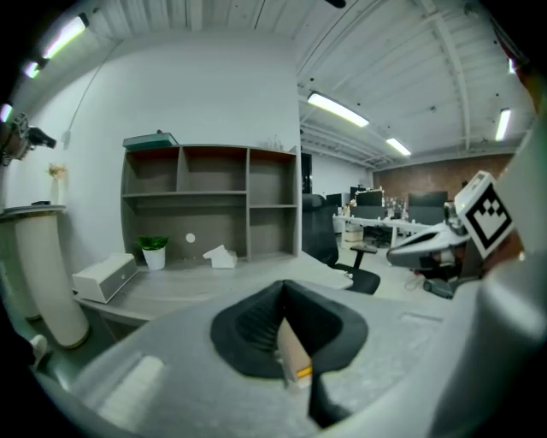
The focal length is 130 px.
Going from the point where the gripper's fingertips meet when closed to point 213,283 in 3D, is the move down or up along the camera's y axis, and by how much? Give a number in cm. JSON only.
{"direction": "down", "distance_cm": 17.8}

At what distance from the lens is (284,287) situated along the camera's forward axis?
0.10 meters

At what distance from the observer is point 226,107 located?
57.5cm

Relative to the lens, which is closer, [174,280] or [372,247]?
[174,280]

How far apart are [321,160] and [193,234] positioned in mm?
3904

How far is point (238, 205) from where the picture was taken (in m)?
0.66

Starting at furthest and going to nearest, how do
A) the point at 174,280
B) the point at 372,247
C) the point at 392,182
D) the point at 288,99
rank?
the point at 392,182
the point at 372,247
the point at 288,99
the point at 174,280

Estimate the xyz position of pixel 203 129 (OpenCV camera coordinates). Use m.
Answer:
(-0.394, -0.473, 0.554)

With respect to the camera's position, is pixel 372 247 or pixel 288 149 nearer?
pixel 288 149

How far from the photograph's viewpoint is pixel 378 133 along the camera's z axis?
2.08 meters

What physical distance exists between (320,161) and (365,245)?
264.4 centimetres

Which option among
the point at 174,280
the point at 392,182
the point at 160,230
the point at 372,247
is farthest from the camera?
the point at 392,182

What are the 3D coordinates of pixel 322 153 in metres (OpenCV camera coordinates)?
(1.304, -1.867, 3.399)

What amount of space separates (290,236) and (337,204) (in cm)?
262.0

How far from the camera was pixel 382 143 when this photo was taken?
2.63 m

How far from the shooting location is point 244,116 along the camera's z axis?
618 millimetres

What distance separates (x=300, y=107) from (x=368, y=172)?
394.8cm

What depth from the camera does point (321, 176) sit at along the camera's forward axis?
359.3 centimetres

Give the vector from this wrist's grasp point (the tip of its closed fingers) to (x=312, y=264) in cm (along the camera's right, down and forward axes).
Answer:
(15.1, 16.2, 45.0)

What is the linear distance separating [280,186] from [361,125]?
6.964ft

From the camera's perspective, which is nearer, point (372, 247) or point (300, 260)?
point (300, 260)

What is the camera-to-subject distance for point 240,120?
2.011 ft

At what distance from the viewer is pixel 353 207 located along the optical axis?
94.84 inches

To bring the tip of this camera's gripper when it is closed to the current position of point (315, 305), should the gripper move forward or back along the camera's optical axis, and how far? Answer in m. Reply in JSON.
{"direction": "back", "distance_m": 0.043}

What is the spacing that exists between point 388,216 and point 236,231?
92.04 inches

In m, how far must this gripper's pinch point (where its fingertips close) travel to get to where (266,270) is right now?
0.44

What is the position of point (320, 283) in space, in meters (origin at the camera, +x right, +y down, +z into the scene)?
(0.149, 0.226, 0.403)
